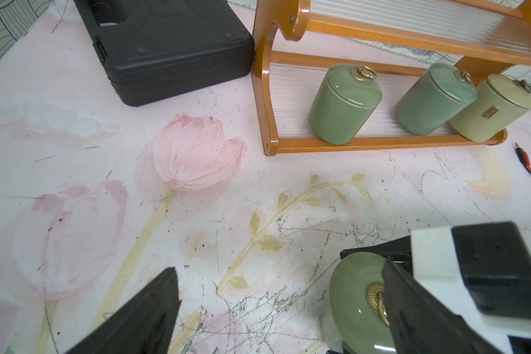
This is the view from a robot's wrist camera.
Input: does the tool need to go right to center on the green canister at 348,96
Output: yes
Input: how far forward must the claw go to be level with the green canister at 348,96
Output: 18.6 cm
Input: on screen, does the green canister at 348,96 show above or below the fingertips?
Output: above
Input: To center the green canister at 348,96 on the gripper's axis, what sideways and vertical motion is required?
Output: right: 7.6 cm / up: 3.8 cm
